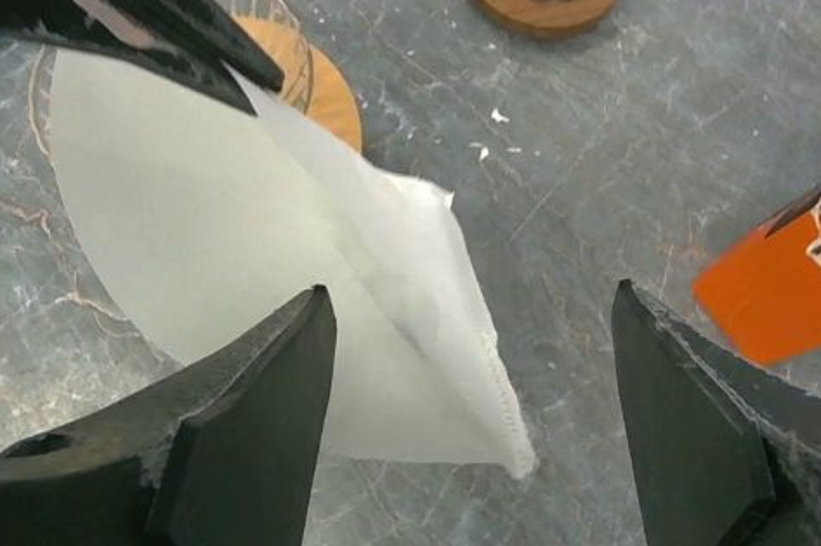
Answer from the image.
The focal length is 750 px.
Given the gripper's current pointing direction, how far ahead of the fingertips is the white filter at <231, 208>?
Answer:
2.6 centimeters.
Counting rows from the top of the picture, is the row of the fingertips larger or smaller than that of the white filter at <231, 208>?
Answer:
Larger.
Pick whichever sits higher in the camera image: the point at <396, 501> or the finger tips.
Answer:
The finger tips.
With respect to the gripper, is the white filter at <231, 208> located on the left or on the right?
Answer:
Left.
